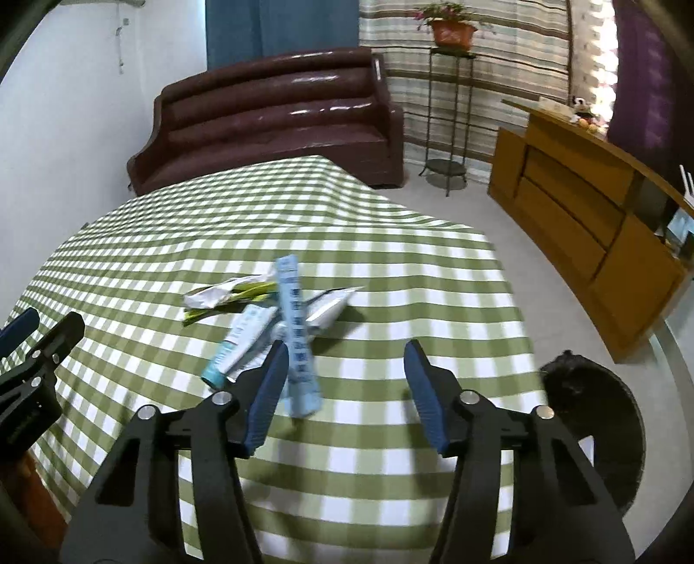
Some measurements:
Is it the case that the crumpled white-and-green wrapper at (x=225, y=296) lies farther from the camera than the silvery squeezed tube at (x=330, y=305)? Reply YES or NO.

YES

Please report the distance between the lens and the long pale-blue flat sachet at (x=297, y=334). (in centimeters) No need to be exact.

14 cm

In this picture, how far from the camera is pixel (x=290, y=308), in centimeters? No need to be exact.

14 cm

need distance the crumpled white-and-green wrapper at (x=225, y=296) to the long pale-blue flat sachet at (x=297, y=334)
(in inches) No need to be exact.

3 in

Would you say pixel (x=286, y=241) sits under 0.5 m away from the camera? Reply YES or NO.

YES

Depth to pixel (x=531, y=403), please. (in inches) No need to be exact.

5 in

